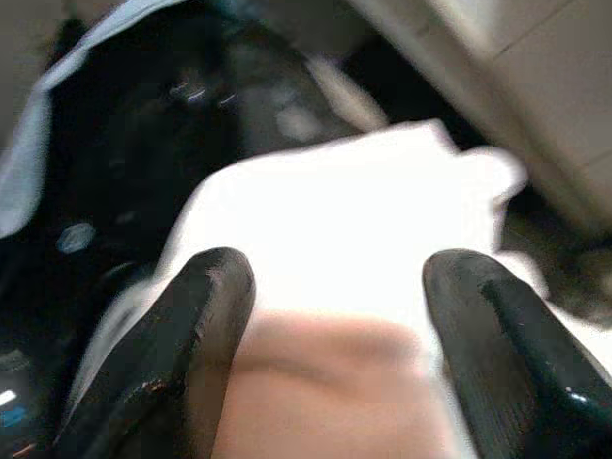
Prompt: distance from camera to the fabric seen at [351, 207]? (Unit: cm)
Response: about 12.4 cm

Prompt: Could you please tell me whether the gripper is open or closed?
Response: The gripper is open, with a wide gap between its two fingers.

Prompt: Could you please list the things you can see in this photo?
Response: Two dark gripper fingers, a bright white item, a peach-coloured surface, shiny black material, a pale blue-grey strip

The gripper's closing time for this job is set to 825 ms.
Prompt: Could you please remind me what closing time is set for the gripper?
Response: The gripper's closing time is set to 825 ms.

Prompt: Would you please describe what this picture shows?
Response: A blurry view past two dark gripper fingers shows an overexposed white item with a peach-coloured area near the bottom, shiny black material to the left and a pale surface at the upper right.

